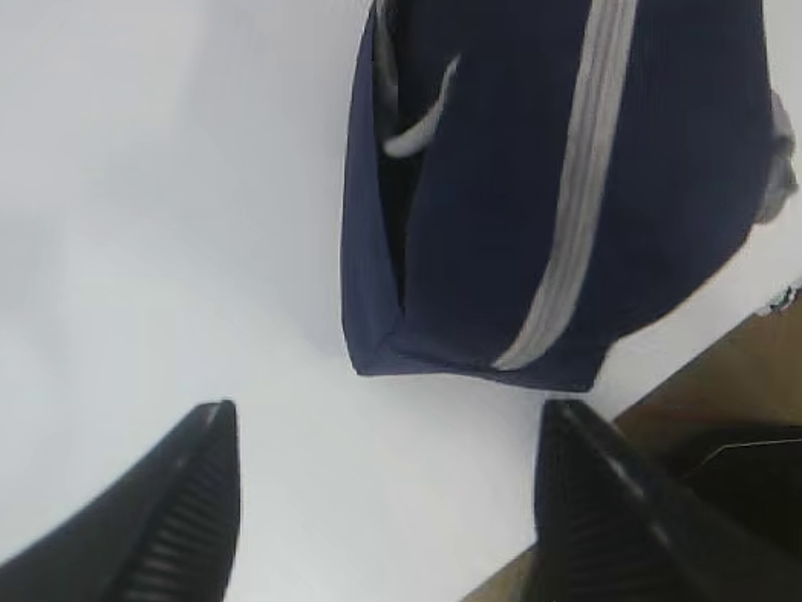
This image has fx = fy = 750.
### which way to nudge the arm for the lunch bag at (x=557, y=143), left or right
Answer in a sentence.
The side of the gripper that the lunch bag at (x=557, y=143) is on is the right.

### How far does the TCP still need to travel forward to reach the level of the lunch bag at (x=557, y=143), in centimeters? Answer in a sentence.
In the gripper's forward direction, the gap from the tips to the lunch bag at (x=557, y=143) measures 15.3 centimeters.

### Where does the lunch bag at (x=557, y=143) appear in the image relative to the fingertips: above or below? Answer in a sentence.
The lunch bag at (x=557, y=143) appears above the fingertips in the image.

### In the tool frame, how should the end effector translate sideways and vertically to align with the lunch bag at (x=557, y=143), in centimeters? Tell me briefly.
Go 5.9 centimeters to the right and 2.0 centimeters up.

